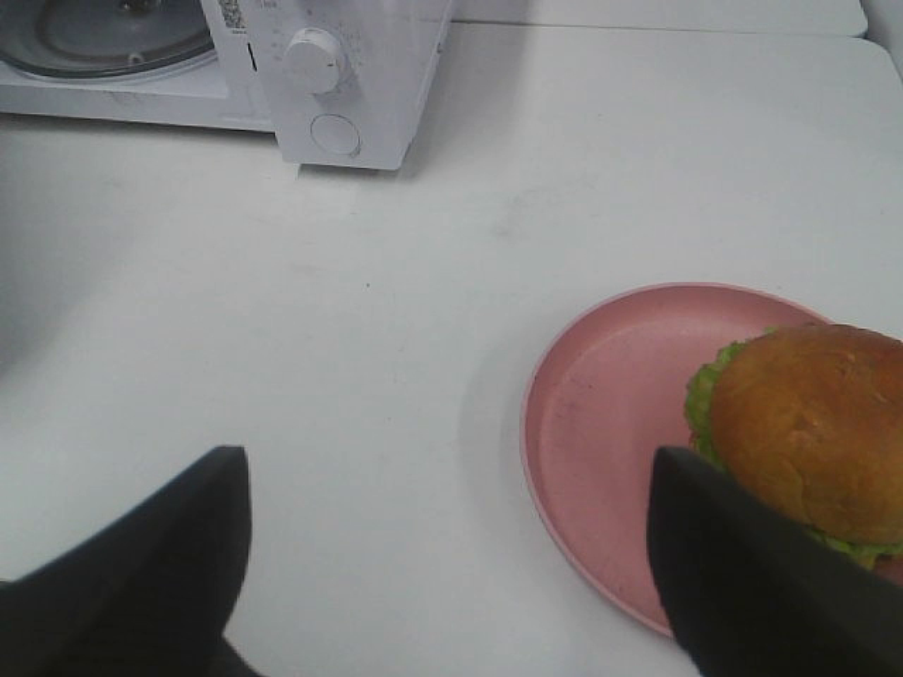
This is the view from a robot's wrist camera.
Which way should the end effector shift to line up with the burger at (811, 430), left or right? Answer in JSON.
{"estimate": "right"}
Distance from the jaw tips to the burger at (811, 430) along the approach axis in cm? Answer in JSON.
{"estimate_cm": 12.3}
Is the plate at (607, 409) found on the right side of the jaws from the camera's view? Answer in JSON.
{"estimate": true}
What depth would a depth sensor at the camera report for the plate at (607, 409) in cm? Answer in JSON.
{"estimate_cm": 39.7}
